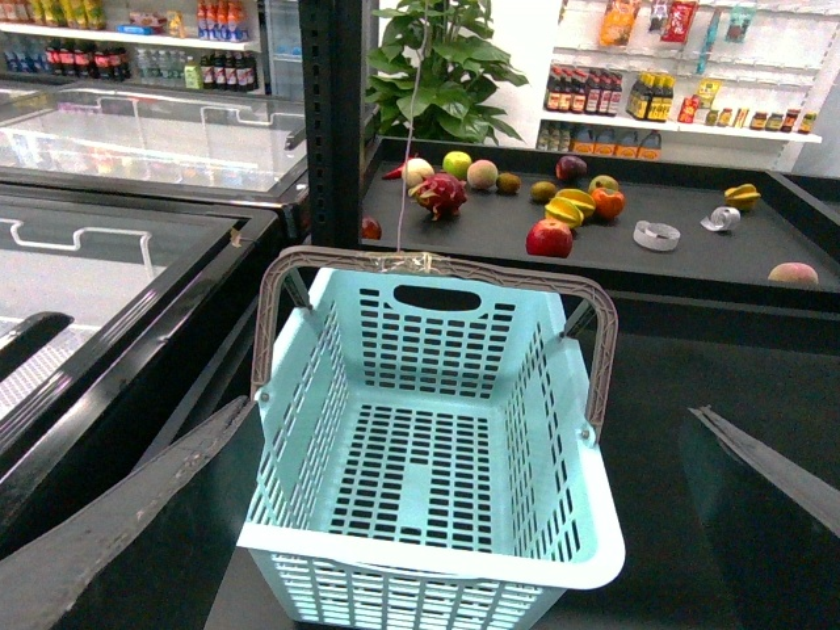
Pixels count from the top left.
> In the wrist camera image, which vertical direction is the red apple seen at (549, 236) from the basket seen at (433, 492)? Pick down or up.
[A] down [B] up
[B] up
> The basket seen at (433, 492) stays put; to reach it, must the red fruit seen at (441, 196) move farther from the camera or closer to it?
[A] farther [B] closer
[B] closer
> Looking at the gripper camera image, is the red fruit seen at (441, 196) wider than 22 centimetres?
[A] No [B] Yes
[A] No
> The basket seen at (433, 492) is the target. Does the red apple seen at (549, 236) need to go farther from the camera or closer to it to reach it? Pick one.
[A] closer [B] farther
[A] closer
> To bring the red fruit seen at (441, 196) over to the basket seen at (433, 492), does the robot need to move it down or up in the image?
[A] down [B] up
[A] down
